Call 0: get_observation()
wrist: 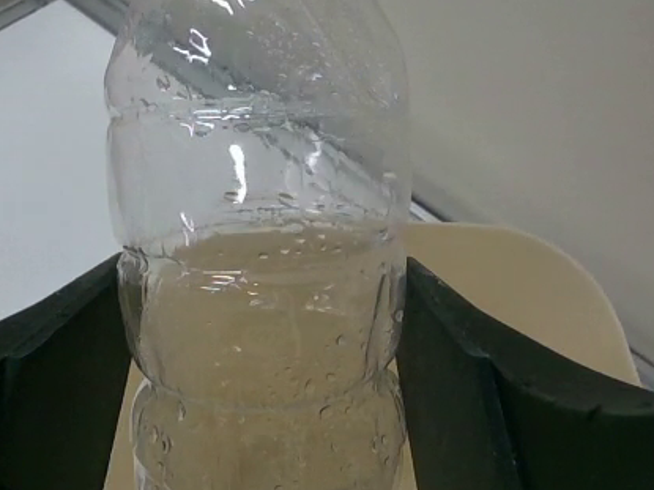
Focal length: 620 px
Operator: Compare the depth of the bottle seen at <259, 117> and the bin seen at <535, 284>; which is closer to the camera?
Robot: The bottle.
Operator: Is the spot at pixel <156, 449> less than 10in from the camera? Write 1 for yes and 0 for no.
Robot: 1
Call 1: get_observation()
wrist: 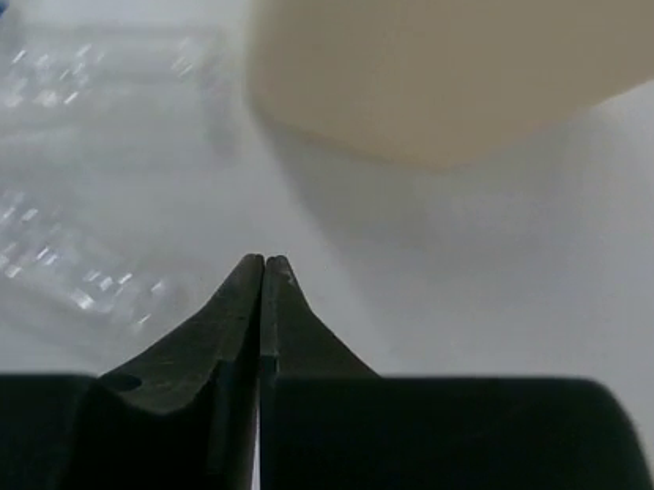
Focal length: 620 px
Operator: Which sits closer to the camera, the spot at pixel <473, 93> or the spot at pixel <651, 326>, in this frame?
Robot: The spot at pixel <473, 93>.
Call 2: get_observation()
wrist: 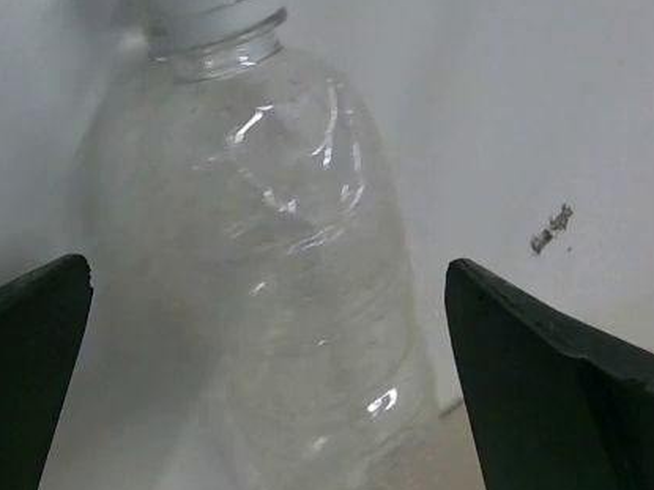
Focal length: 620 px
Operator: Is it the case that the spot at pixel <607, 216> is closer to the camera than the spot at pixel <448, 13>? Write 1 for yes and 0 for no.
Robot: 0
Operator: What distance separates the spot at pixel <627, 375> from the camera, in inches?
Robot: 3.2in.
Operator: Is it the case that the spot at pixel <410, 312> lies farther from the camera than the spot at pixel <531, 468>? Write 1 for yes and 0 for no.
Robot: 1
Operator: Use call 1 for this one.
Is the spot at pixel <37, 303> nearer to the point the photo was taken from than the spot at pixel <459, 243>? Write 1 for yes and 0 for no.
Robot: 1
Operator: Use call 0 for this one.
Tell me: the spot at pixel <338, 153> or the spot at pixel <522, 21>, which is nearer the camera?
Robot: The spot at pixel <338, 153>.
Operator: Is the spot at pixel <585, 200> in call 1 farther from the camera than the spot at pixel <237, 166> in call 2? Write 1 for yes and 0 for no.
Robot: 1
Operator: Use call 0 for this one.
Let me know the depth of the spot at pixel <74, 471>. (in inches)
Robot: 4.1in.
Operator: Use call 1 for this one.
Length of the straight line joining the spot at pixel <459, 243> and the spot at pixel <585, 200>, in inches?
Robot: 4.7in.
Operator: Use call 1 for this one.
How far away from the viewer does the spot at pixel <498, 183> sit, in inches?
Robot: 18.2in.
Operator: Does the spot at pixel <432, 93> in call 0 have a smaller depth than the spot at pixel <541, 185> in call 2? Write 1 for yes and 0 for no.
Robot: 0
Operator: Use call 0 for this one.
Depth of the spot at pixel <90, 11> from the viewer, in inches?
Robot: 29.9in.
